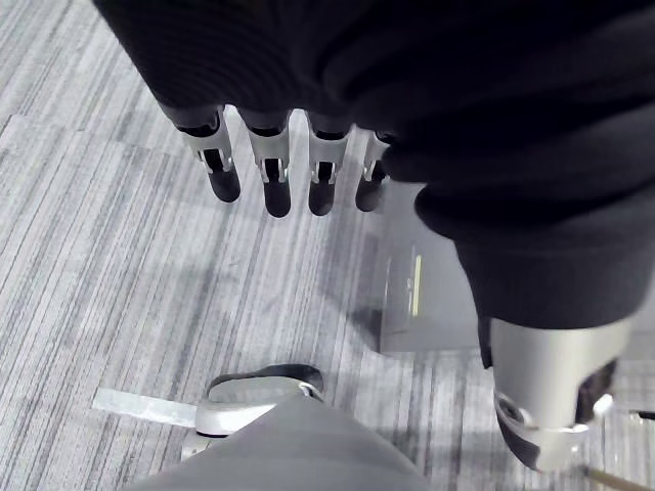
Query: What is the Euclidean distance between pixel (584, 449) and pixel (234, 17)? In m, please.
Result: I get 0.820m.
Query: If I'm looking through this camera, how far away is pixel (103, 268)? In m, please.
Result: About 0.542m.
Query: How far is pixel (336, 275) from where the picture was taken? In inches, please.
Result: It's roughly 23.3in from the lens.
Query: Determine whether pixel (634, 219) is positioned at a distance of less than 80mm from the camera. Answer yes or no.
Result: Yes
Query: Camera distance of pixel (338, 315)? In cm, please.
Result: Pixel (338, 315) sits about 57.1cm away.
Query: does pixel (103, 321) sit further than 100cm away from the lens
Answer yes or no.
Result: No
